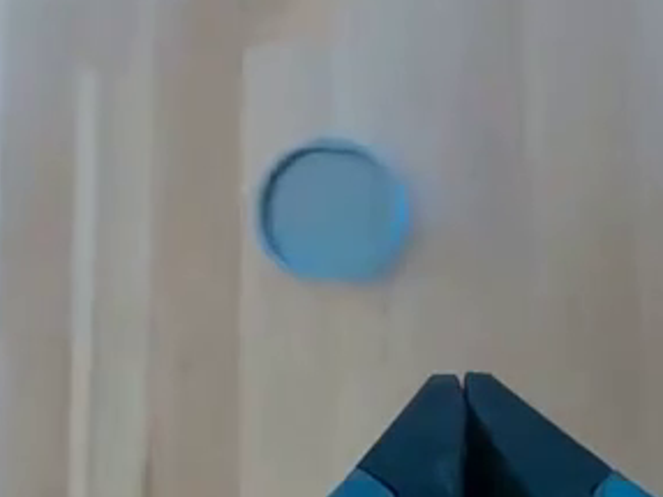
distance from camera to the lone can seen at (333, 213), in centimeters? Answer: roughly 34.5 centimeters
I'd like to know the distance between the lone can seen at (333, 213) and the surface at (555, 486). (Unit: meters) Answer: roughly 0.280 meters
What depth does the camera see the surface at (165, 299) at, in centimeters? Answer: roughly 38.6 centimeters
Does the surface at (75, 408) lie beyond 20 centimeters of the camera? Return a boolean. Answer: true
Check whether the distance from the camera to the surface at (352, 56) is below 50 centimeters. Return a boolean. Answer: true
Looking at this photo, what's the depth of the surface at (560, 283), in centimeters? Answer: roughly 33.2 centimeters
